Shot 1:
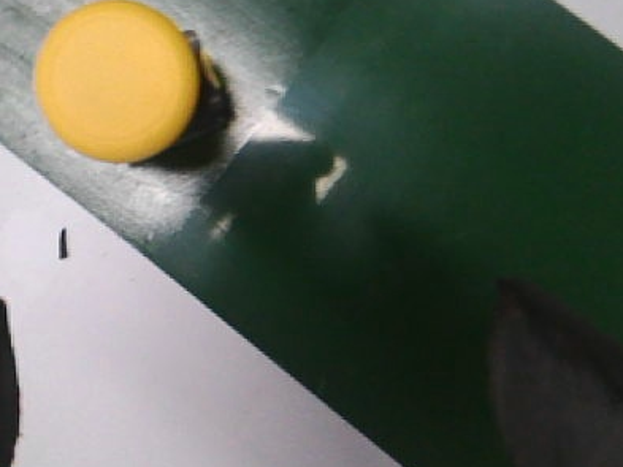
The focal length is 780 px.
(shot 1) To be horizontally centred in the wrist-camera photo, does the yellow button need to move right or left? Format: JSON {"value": "right"}
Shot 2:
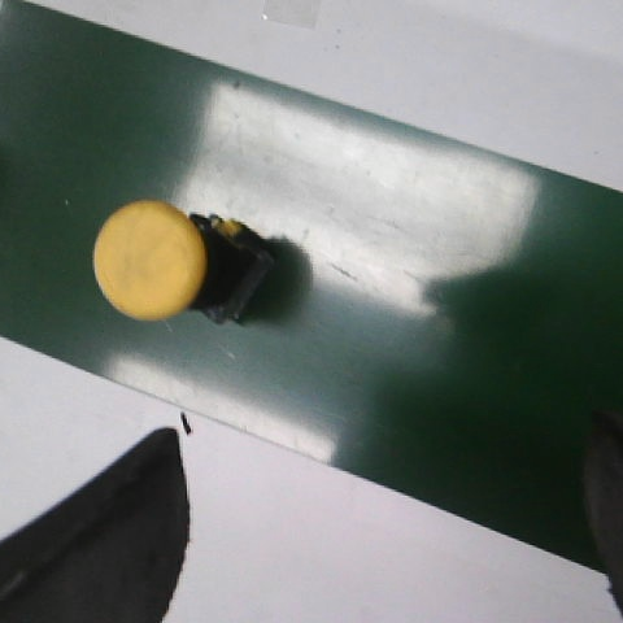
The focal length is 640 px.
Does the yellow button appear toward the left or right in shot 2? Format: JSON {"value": "left"}
